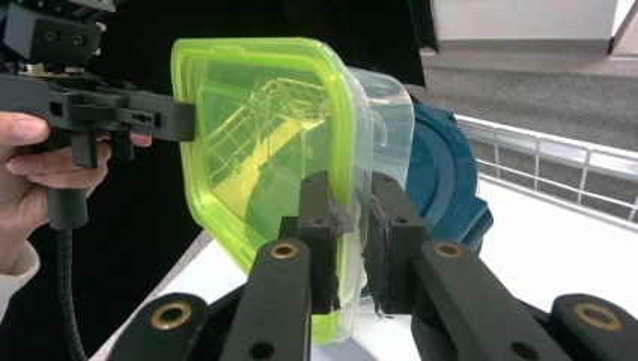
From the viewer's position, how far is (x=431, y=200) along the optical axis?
6.93 inches

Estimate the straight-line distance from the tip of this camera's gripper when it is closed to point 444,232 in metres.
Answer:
0.074

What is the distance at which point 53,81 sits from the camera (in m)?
0.203

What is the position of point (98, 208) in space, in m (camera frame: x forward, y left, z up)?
(1.101, 0.744, -0.092)

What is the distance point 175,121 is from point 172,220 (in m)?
1.239

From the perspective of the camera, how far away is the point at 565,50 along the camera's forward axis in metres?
1.461

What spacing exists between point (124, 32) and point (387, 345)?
1110 millimetres

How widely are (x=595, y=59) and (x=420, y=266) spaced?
5.933 feet

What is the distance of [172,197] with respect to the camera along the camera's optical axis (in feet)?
4.194

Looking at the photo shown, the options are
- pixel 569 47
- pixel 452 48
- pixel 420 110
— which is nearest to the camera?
pixel 420 110

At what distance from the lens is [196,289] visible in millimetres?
568

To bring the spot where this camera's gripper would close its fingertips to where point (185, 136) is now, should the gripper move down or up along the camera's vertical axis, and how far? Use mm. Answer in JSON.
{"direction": "up", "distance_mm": 36}

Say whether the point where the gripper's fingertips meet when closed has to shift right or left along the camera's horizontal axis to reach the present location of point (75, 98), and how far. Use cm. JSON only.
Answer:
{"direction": "left", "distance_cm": 14.6}

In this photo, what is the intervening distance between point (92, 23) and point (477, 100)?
154.7 cm

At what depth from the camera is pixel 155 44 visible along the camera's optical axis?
1.060m

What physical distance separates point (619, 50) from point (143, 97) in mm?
1855

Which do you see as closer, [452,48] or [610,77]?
[610,77]

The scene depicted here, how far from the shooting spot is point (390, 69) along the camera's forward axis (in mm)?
1437

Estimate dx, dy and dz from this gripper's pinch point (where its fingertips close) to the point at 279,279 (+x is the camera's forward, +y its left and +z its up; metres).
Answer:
(-0.050, 0.016, -0.010)

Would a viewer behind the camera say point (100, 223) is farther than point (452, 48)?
No

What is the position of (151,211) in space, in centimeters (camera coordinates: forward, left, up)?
(123.5, 63.2, -11.4)

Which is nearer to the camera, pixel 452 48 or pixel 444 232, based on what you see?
pixel 444 232

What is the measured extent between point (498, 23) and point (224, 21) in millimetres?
1342

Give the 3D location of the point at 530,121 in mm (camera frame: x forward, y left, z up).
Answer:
(1281, -841, 238)

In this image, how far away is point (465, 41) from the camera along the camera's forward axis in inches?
70.35

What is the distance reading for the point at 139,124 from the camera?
0.194m

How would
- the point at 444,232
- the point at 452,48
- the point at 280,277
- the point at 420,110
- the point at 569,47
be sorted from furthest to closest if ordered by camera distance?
1. the point at 452,48
2. the point at 569,47
3. the point at 420,110
4. the point at 444,232
5. the point at 280,277
